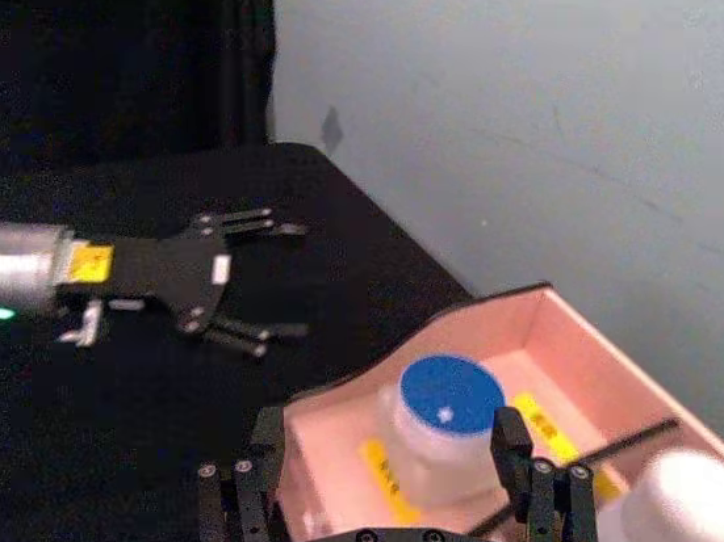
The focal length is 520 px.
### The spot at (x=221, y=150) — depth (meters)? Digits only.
0.772

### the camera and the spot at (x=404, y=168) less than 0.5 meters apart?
No

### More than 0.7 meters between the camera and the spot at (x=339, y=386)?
No

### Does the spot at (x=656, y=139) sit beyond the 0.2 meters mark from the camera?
Yes

